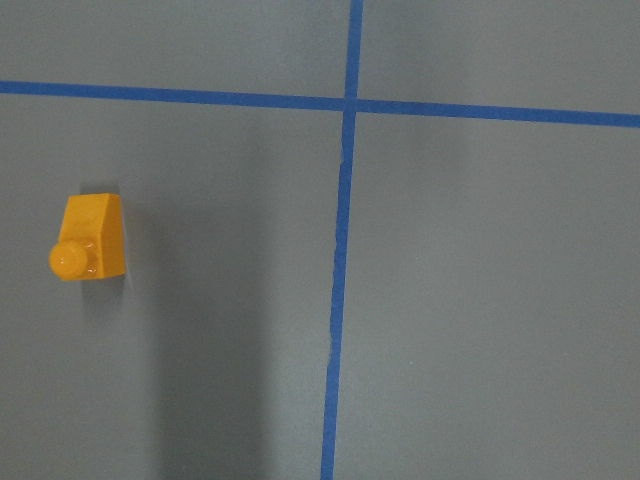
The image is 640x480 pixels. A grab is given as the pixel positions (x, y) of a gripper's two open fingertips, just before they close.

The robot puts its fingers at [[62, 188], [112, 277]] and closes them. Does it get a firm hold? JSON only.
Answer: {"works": false, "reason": "slips"}

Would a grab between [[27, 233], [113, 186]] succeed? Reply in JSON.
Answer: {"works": false, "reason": "slips"}

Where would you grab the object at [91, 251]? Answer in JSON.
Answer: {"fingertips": [[45, 246], [133, 238]]}

